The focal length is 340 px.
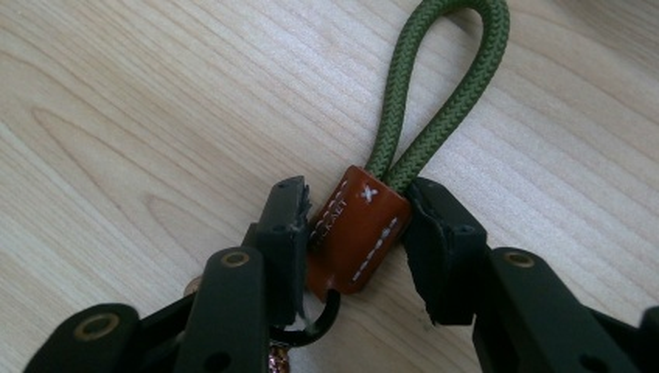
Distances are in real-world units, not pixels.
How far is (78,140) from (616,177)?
0.581 ft

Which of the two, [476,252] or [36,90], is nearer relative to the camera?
[476,252]

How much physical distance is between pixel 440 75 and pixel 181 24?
0.087 m

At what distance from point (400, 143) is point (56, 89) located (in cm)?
11.7

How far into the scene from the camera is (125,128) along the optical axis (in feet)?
0.371

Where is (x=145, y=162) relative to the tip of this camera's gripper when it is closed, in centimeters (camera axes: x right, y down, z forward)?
(-7.1, -1.5, 0.1)

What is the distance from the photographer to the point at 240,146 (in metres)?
0.112

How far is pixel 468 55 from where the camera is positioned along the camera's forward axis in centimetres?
10.8

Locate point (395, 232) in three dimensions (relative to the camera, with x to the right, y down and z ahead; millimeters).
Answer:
(17, 12, 86)

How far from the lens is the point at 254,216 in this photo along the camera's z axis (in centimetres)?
11.2

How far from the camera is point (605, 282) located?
10.8 centimetres

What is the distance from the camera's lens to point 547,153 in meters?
0.107

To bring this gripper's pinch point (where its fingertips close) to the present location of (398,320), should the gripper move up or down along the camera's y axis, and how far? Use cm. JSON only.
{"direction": "down", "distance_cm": 3.8}

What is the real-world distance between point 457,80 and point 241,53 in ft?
0.232

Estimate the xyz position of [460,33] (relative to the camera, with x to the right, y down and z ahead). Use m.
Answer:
(0.042, -0.049, 0.108)

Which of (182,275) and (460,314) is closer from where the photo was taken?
(460,314)

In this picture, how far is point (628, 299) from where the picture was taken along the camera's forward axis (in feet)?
0.352

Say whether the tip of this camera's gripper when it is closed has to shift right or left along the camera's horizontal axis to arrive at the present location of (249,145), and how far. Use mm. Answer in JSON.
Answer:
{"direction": "left", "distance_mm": 35}

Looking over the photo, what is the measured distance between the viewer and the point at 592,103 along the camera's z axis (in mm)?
106

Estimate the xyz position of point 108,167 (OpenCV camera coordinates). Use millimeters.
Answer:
(-75, -6, 114)

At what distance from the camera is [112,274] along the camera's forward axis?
0.375ft

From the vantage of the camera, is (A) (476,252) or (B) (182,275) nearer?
(A) (476,252)

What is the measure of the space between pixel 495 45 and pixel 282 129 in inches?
2.59

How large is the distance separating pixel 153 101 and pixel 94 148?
0.085ft

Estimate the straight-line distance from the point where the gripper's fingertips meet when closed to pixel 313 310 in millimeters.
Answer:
38
